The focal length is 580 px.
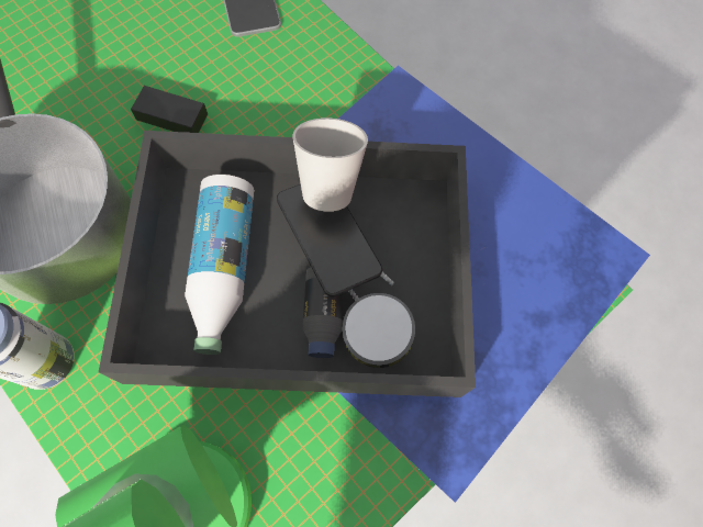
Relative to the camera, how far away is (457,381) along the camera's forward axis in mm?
621

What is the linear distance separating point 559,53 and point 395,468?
1567 mm

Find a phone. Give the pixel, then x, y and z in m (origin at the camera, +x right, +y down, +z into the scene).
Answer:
[330,244], at (-0.026, -0.023, 0.693)

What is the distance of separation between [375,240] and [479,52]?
126.8 cm

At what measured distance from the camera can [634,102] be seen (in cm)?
174.7

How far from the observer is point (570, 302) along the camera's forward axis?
2.416 feet

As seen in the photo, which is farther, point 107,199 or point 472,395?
point 472,395

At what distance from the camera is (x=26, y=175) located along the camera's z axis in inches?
30.14

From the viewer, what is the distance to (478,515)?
1321 millimetres

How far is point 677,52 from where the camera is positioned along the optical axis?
71.73 inches

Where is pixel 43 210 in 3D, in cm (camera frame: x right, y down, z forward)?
(-40.1, -6.9, 75.4)

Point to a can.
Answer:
(378,329)

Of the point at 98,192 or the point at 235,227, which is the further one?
the point at 98,192

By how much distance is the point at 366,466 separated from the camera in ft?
2.162

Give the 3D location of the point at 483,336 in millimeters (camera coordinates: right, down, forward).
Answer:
(163, 90, 717)

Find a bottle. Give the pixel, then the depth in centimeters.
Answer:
(321, 317), 66.7 centimeters

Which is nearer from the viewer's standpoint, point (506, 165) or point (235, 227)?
point (235, 227)

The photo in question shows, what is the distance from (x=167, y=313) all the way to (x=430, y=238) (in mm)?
344

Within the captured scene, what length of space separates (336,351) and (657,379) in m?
1.096

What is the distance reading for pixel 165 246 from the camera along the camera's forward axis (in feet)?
2.434
